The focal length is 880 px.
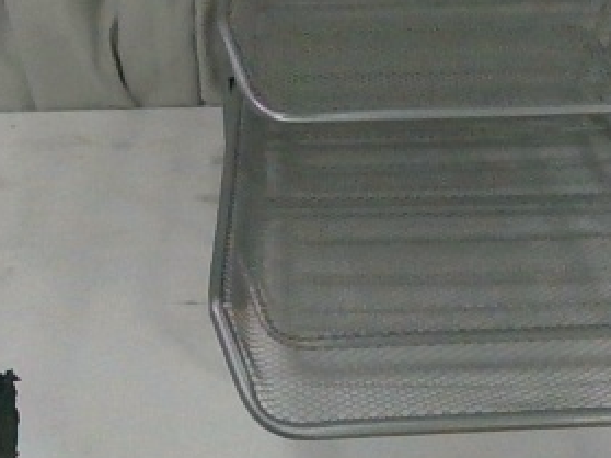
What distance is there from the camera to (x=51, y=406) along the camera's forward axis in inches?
18.08

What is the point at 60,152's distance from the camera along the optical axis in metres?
0.672

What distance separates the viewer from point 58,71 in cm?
69.4

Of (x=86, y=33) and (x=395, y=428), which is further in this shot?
(x=86, y=33)

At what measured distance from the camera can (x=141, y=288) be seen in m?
0.539

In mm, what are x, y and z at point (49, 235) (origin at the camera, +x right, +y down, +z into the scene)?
(-173, 4, 583)

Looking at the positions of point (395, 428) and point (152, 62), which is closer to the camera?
point (395, 428)

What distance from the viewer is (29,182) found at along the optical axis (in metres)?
0.636

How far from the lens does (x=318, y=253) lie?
56.7cm

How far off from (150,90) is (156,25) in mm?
65

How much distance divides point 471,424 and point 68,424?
22.8cm

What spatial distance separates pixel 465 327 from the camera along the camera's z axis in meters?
0.511

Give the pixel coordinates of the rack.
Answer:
[487, 84]

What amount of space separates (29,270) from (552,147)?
0.393 m

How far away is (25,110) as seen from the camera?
72.7 cm

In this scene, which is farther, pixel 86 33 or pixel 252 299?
pixel 86 33

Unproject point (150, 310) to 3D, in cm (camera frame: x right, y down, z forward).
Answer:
(-9.4, 4.8, 52.3)

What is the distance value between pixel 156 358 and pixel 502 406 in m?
0.232
